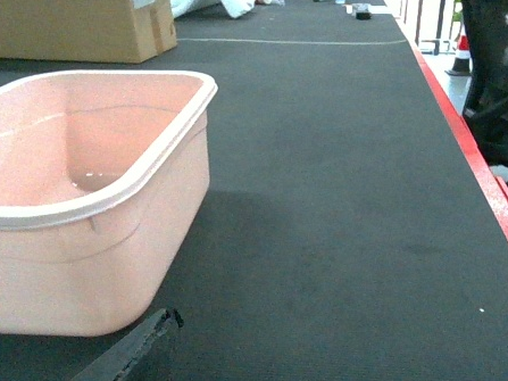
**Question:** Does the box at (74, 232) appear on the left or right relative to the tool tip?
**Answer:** left

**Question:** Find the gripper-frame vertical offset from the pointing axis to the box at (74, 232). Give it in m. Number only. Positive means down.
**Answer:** 0.085

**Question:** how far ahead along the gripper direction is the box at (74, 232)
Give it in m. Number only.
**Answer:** 0.170

